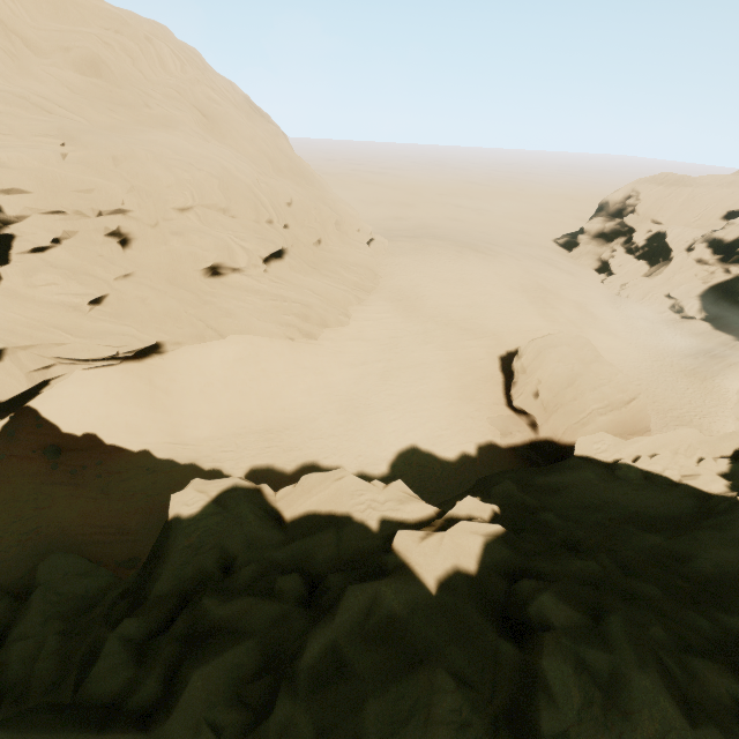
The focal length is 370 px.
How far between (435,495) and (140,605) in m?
17.3

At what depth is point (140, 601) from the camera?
7.11m

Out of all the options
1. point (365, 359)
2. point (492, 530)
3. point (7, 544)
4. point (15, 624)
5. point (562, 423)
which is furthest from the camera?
point (365, 359)

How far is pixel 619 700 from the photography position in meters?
4.70

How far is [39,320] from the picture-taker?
60.8 feet

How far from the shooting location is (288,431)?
78.1 feet

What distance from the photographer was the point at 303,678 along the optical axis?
465 cm

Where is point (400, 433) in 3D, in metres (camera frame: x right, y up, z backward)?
(2.05, -4.30, -24.81)

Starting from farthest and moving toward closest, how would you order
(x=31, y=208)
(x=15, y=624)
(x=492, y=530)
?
(x=31, y=208) > (x=15, y=624) > (x=492, y=530)

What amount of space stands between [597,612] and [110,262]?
2563 cm

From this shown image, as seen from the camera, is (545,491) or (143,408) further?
(143,408)

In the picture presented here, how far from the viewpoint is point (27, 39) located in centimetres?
2139

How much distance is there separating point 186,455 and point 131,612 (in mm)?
14755

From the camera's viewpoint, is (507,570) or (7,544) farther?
(7,544)

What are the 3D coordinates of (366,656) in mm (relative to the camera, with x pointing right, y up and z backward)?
(-38, -3749, -4828)

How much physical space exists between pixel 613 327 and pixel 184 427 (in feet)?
148

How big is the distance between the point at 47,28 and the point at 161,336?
20.0 m

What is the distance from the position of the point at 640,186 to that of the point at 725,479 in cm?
7349

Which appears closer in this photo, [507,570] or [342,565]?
[507,570]

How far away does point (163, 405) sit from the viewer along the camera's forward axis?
21.7 metres

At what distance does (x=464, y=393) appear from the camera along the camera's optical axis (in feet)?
92.3

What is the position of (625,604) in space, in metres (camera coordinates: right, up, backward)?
(4.36, -4.00, -6.30)

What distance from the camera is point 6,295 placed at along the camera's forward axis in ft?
59.2
